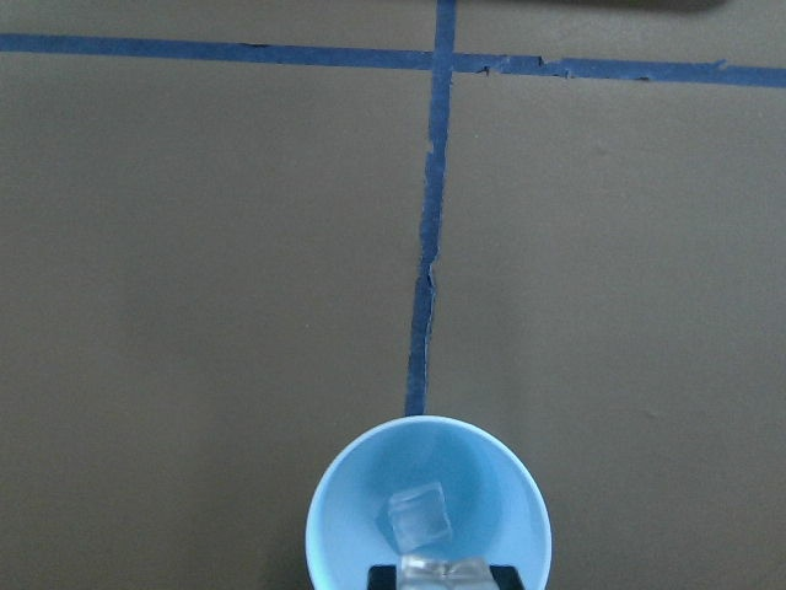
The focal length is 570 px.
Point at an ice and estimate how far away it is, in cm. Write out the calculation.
Position in the image: (415, 509)
Opposite edges: (411, 488), (427, 545)
Size in the image = √((427 - 411)² + (545 - 488)²) = 59 px
Physical size ≈ 2.4 cm
Depth = focal length · physical size / size in the image = 570 · 2.4 / 59 = 23.2 cm
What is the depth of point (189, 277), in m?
0.27
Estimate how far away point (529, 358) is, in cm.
26.2
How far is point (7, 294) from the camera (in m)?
0.28
